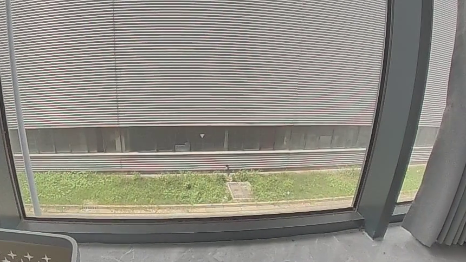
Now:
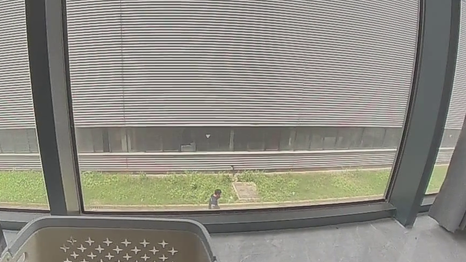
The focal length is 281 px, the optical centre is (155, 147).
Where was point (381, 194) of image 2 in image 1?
[350, 201]
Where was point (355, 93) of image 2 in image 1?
[311, 92]
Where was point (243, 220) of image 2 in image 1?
[185, 230]
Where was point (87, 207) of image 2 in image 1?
[28, 213]
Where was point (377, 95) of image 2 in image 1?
[338, 93]
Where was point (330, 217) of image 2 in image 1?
[286, 228]
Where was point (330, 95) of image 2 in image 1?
[280, 95]
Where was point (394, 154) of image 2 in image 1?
[364, 157]
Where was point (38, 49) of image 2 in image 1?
out of view
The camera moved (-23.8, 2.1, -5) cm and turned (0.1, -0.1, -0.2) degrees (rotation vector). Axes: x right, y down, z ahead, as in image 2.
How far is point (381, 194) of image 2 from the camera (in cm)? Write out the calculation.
Match in image 1: (350, 201)
Lens distortion: too large to triangulate
Estimated depth ≈ 113.2 cm
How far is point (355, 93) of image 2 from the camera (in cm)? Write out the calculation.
Match in image 1: (311, 92)
Lens distortion: too large to triangulate
Estimated depth ≈ 96.8 cm
